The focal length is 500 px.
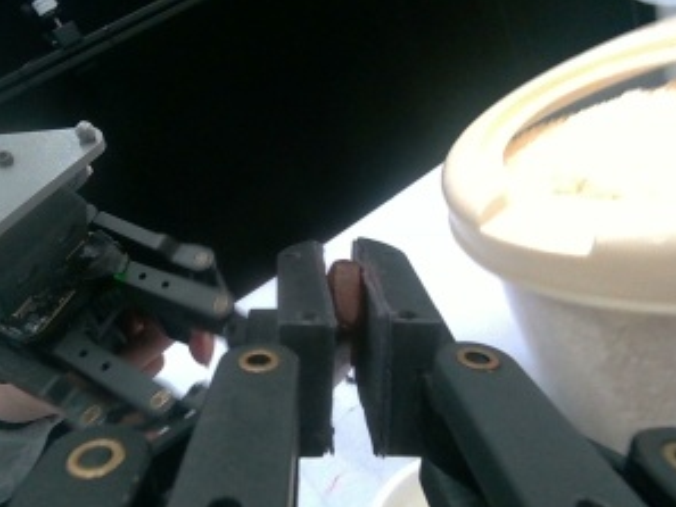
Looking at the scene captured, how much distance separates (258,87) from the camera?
1174 mm

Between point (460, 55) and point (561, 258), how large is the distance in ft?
4.63

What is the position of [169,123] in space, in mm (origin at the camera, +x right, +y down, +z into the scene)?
(-383, -294, 1091)

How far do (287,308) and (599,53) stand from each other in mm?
254

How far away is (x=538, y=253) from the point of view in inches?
6.13

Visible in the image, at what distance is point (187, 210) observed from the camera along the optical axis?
1.16 meters

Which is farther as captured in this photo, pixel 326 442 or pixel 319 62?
pixel 319 62

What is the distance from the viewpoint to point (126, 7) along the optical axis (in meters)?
0.99

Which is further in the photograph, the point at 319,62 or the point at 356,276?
the point at 319,62

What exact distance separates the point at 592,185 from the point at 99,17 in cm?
109.5

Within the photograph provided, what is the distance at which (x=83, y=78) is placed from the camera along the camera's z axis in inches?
38.64

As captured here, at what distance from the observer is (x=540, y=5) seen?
1328 millimetres

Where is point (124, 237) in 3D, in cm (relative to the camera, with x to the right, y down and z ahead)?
(-8.7, -0.6, 19.4)

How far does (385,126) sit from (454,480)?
1.35 meters

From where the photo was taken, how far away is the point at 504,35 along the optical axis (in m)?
1.38

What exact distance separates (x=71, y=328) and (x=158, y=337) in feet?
0.14

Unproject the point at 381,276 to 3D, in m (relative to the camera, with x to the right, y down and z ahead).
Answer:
(0.008, 0.004, 0.092)

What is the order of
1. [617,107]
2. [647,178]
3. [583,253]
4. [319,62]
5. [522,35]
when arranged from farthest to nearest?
[522,35]
[319,62]
[617,107]
[647,178]
[583,253]

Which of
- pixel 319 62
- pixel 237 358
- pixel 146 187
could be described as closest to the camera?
pixel 237 358

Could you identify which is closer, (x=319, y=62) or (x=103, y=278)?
(x=103, y=278)

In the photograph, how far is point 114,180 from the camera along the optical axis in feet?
3.49

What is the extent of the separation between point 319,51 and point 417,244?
2.931 ft

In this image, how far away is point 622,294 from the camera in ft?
0.46
